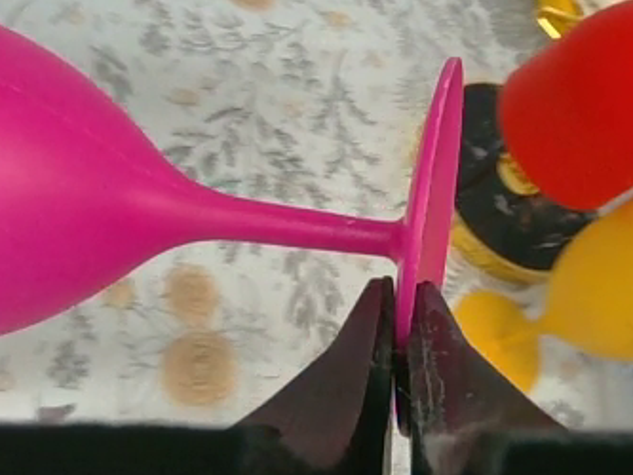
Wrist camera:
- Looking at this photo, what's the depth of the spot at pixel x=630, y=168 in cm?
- Around 31.4 centimeters.
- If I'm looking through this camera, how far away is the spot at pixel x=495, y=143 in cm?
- About 52.1 centimeters.
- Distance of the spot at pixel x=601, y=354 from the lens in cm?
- It's 37.5 centimeters away.
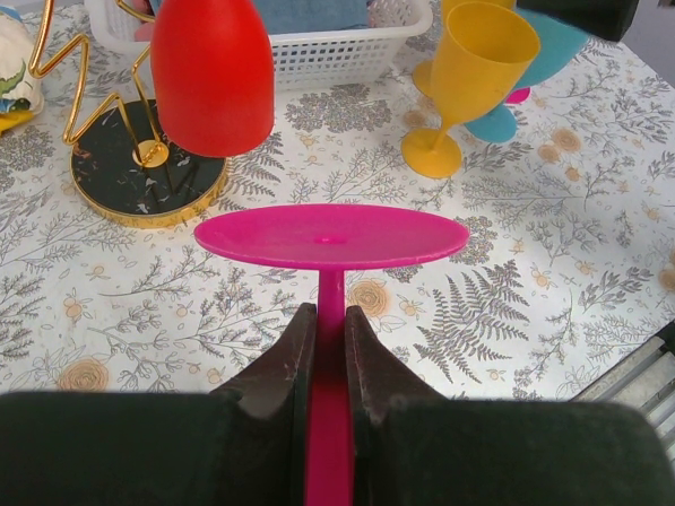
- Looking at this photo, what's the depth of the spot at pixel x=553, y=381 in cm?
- Around 42.3 centimeters.
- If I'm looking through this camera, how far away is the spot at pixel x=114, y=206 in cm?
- About 41.9 centimeters.
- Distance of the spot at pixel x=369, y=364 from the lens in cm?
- It's 9.3 centimeters away.
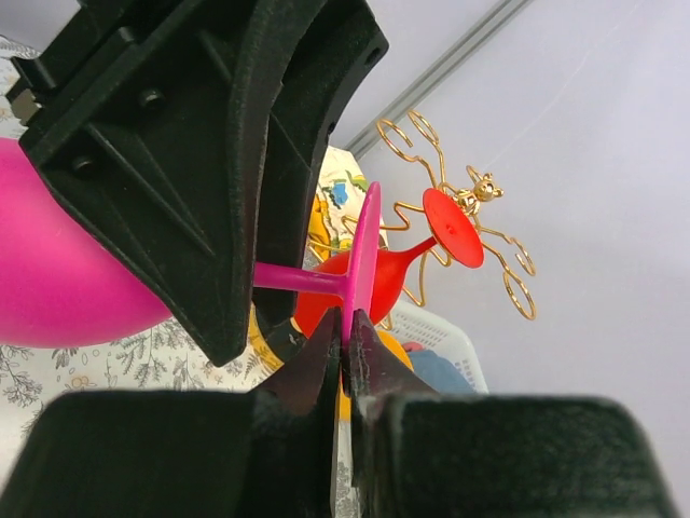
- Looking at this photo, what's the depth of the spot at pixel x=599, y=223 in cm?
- Around 62.6 centimeters.
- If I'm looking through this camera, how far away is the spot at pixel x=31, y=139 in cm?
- About 11.3 centimeters.
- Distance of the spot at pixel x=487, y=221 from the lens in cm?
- It's 74.9 centimeters away.
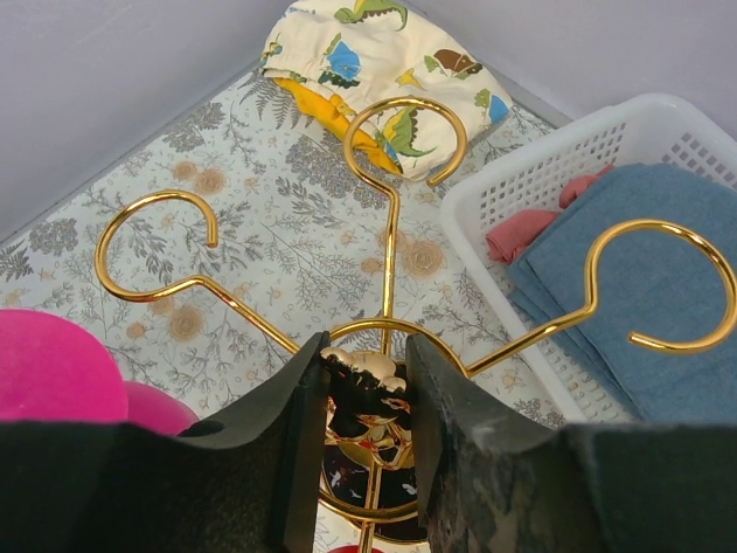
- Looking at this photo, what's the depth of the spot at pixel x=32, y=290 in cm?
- Around 52.6 centimeters.
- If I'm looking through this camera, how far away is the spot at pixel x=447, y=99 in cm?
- About 50.8 centimeters.
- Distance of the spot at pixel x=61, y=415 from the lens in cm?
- It's 13.5 centimeters away.
